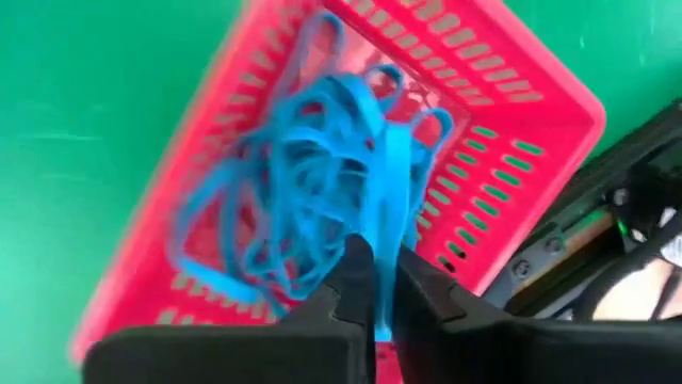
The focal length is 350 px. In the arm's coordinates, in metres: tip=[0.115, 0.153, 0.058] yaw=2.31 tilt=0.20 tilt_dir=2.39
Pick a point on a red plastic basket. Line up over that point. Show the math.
Red plastic basket: at (526, 112)
Where the gripper would land: (363, 222)
Gap right in the image ≈ 0.060 m
Gap up in the image ≈ 0.040 m
Image right, in the arm's axes = (cos(yaw), sin(yaw)) = (cos(2.31), sin(2.31)) = (-0.674, 0.739)
Image up, in the arm's axes = (-sin(yaw), cos(yaw)) = (-0.739, -0.674)
Move = gap right × image right + gap up × image up = 0.060 × (-0.674, 0.739) + 0.040 × (-0.739, -0.674) = (-0.070, 0.017) m
New position = tip + move = (0.115, 0.153) + (-0.070, 0.017) = (0.045, 0.170) m
Distance to move = √((-0.070)² + 0.017²) = 0.072 m
Already lined up (within 0.02 m)? 0.072 ≥ 0.02, so no
